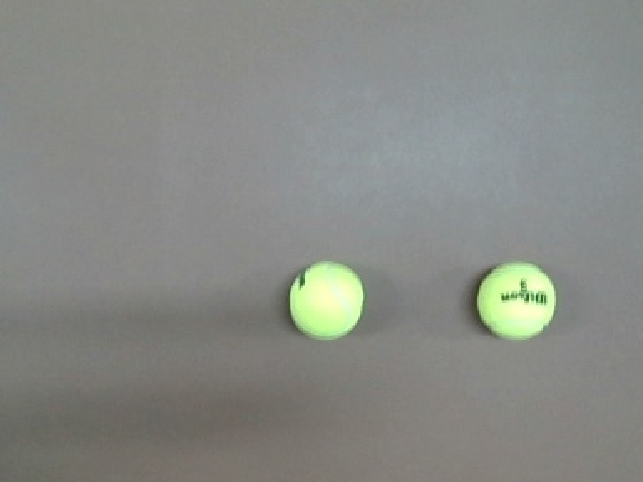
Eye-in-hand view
Side to side, the width of the ball at (x=327, y=290) is about 0.063 meters.
